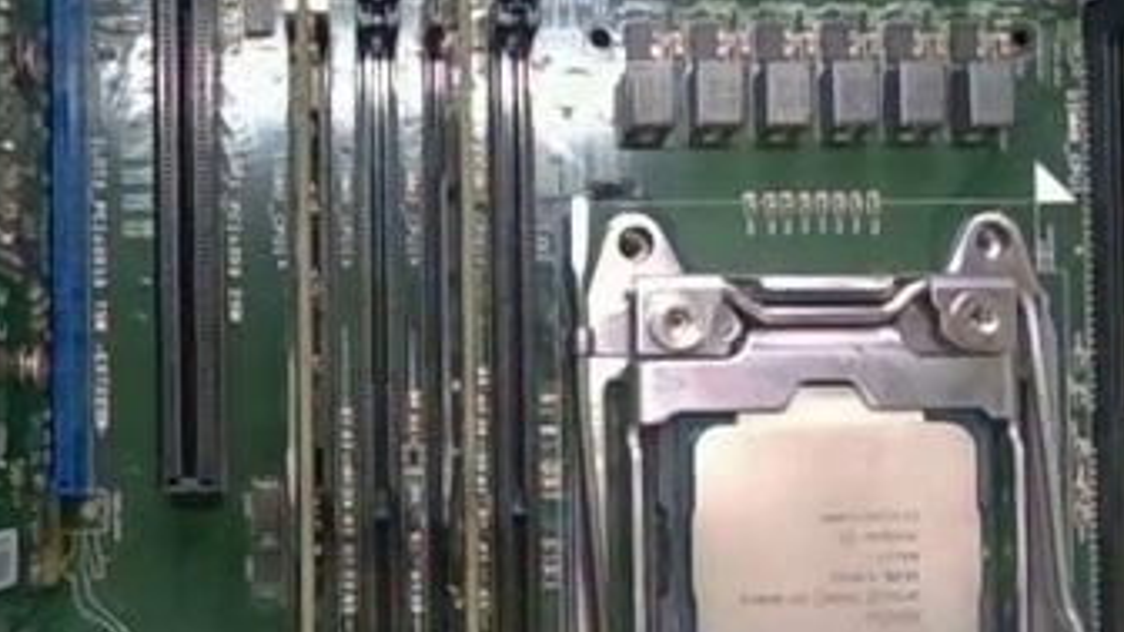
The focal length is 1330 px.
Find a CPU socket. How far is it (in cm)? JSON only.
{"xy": [837, 560], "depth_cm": 19.7}
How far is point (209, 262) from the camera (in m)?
0.199
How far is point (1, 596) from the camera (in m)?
0.166
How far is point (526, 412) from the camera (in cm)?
20.2
